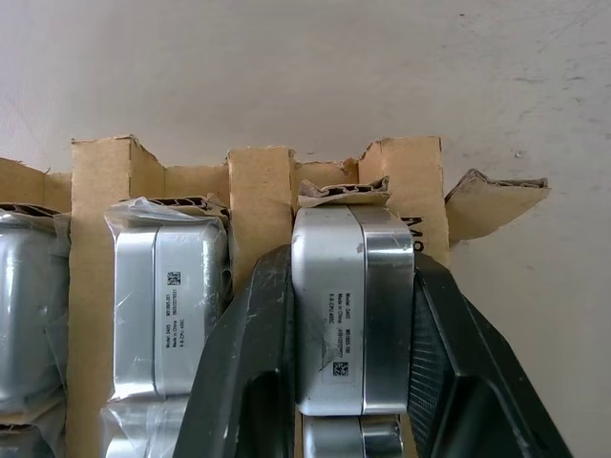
<question>Tell me the distance between the camera and the cardboard @ (257, 181). Roughly is fine.</question>
<answer>roughly 10 cm</answer>
<question>Estimate the distance between the camera and point (330, 197). Roughly is fine.</question>
<answer>roughly 9 cm</answer>
<question>How far is it from the cardboard @ (257, 181) over to point (423, 409)? Roughly is fine.</question>
<answer>roughly 7 cm</answer>
